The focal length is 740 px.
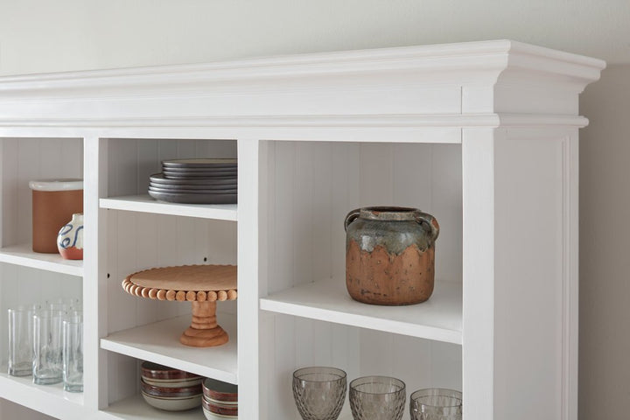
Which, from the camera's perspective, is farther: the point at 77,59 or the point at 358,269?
the point at 77,59

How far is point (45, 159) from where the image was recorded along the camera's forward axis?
6.50ft

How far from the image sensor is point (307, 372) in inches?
54.9

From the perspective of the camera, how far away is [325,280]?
1.49 m

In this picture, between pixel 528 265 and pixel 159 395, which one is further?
pixel 159 395

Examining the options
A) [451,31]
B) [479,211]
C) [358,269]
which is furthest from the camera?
[451,31]

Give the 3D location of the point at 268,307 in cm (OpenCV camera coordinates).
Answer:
(-8, 17, 132)

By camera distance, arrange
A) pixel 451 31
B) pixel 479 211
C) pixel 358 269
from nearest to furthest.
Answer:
1. pixel 479 211
2. pixel 358 269
3. pixel 451 31

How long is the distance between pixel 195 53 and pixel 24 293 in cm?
79

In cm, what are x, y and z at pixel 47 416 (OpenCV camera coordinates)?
(-76, 58, 209)

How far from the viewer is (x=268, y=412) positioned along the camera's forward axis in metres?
1.36

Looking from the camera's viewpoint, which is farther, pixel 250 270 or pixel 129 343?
pixel 129 343

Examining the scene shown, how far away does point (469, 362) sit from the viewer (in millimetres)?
1093

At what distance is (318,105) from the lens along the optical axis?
1.20 metres

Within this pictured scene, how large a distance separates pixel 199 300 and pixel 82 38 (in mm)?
1121

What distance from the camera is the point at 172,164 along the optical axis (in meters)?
1.50

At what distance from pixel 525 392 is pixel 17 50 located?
1965 mm

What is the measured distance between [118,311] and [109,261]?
0.40 feet

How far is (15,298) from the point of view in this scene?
1962 mm

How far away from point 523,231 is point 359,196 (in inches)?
20.6

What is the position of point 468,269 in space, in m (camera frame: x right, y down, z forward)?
(0.22, 0.09, 1.08)

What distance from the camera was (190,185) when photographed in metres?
1.48

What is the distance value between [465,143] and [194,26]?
1.11m
